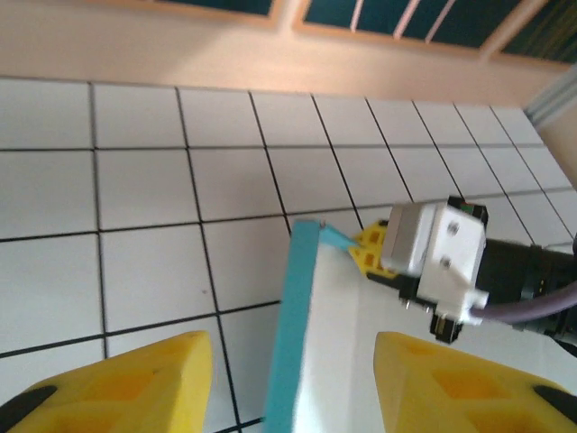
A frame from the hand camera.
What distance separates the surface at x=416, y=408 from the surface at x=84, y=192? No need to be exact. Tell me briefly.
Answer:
Estimated: 379 millimetres.
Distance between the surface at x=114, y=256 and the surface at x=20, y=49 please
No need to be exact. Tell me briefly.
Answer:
243 millimetres
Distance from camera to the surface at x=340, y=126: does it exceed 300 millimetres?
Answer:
yes
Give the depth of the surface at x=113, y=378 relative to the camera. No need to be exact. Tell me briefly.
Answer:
The camera is 70 millimetres from the surface at x=113, y=378.
